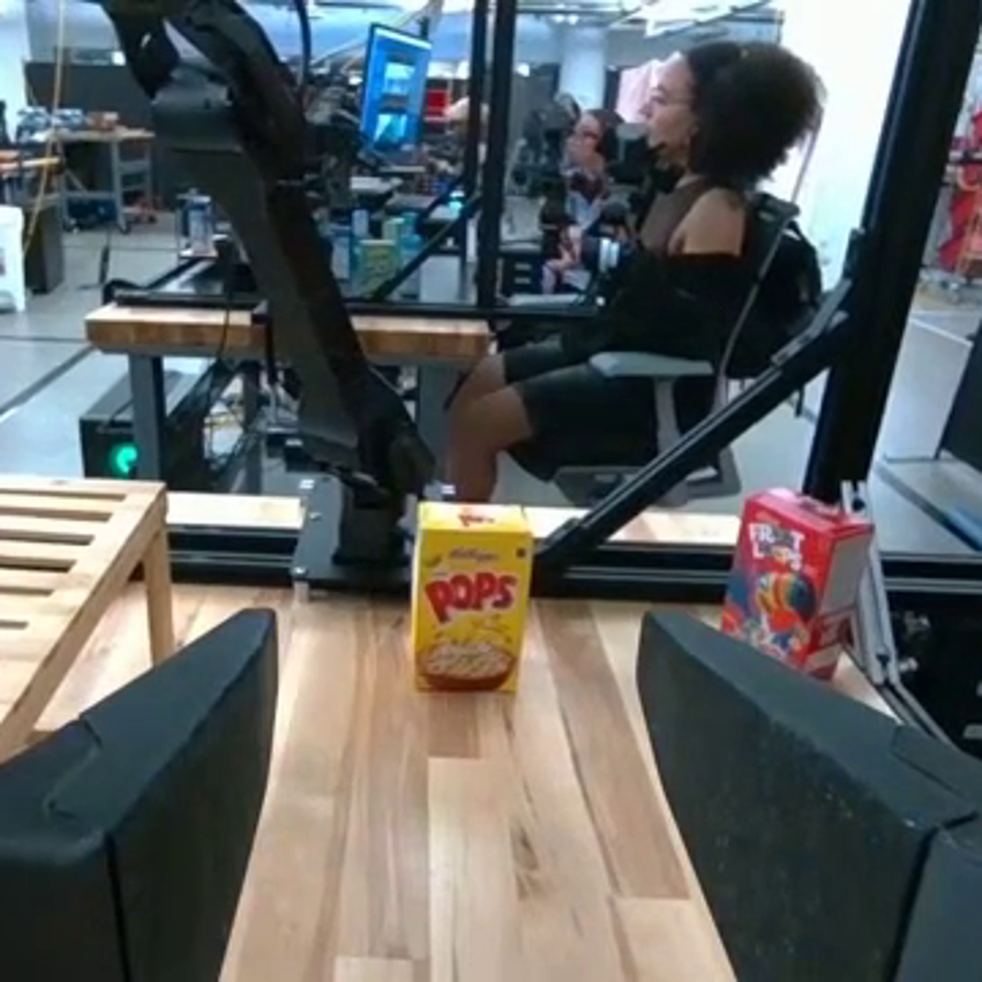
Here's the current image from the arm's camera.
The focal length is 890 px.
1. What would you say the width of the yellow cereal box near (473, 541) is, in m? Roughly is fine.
0.07
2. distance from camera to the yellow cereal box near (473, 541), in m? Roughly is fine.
0.56
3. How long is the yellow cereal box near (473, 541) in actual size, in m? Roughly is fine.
0.12
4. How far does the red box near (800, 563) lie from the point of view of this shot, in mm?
600
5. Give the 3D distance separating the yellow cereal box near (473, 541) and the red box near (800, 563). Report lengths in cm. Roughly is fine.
23
